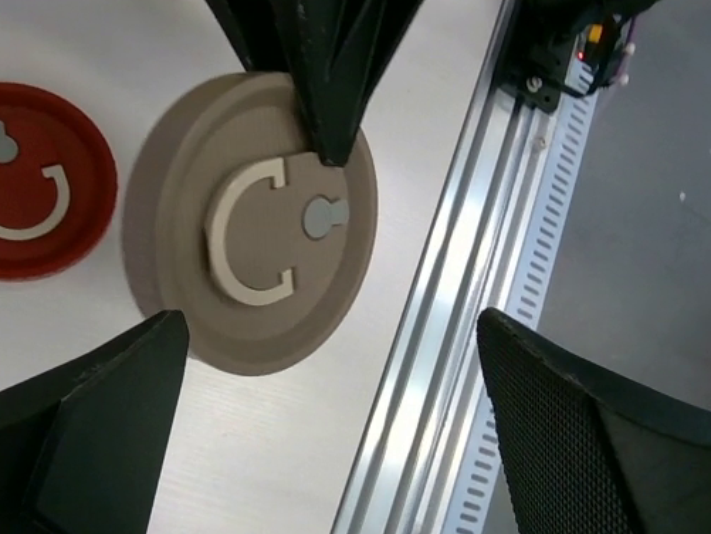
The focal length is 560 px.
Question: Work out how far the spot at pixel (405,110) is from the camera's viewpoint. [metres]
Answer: 0.451 metres

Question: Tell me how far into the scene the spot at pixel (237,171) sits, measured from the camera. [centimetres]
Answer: 18.8 centimetres

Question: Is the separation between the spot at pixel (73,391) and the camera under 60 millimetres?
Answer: No

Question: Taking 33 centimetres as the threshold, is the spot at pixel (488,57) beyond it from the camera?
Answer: Yes

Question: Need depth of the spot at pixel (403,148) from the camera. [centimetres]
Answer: 44.9 centimetres

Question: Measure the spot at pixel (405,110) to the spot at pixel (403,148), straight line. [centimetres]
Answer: 3.2 centimetres

